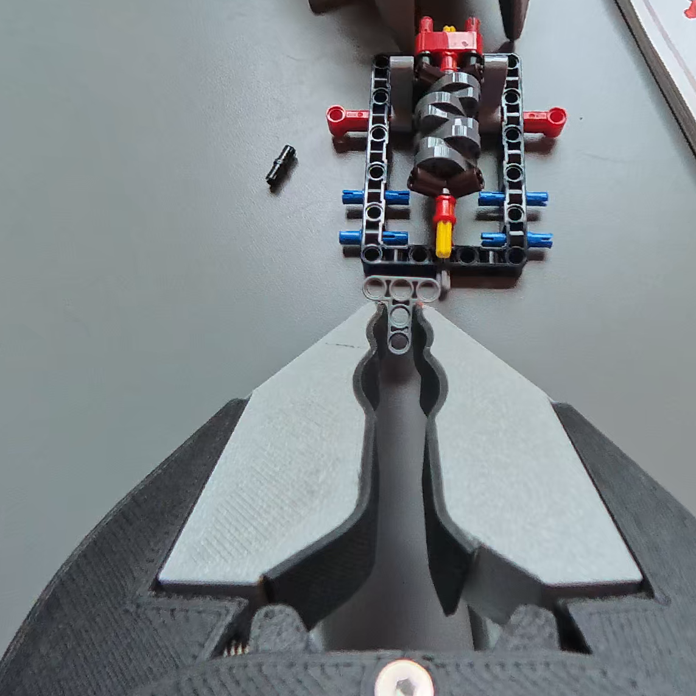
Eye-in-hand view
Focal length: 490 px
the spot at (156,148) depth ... 20.1 cm
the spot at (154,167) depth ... 19.9 cm
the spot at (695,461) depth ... 13.6 cm
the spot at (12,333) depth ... 18.3 cm
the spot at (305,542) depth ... 6.9 cm
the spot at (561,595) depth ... 6.0 cm
